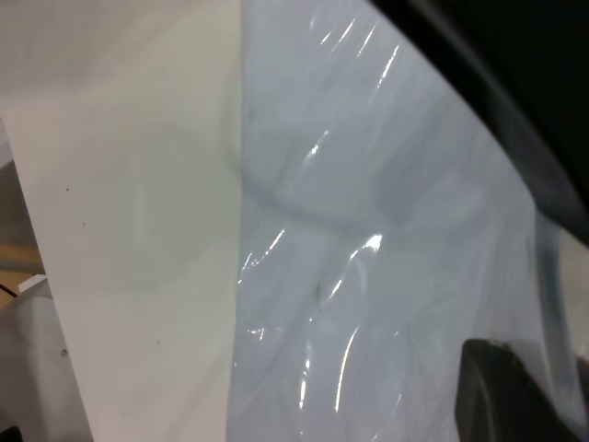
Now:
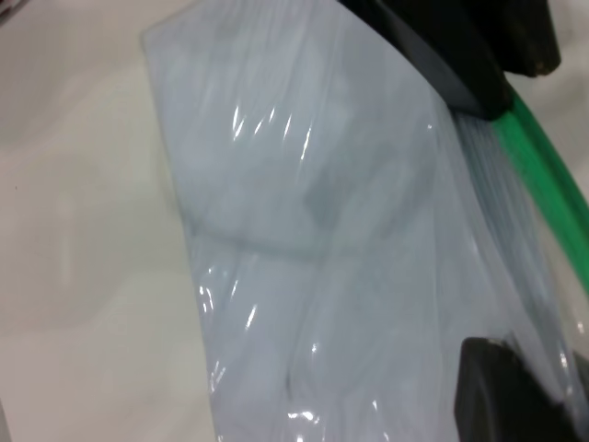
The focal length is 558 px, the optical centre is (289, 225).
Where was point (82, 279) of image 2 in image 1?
[161, 244]
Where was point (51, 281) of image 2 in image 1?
[128, 243]
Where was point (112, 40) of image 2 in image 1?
out of view
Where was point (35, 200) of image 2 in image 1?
[110, 154]
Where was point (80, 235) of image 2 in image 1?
[160, 196]
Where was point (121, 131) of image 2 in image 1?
[206, 84]
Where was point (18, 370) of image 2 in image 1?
[92, 333]
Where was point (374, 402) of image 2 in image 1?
hidden
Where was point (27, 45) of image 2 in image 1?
out of view
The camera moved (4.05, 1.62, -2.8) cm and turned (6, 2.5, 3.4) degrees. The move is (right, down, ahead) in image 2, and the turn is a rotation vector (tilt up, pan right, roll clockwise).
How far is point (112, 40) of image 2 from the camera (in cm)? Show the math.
Same point in image 1: out of view, so can't triangulate
Estimated depth: about 37.6 cm
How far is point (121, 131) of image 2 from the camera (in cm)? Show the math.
Same point in image 1: (206, 84)
Lens distortion: small
Without the rotation = (206, 84) rotated by (-6, -2.5, -3.4) degrees = (176, 150)
Shift in x = 176 - 121 = 55 px
Pixels from centre = 176 - 289 = -113 px
Depth = (focal length * move right - pixels from centre * move ahead) / shift = (558 * 4.05 - (-113) * (-2.8)) / 55 = (2259.9 - 316.4) / 55 = 1943.5 / 55 = 35.3 cm
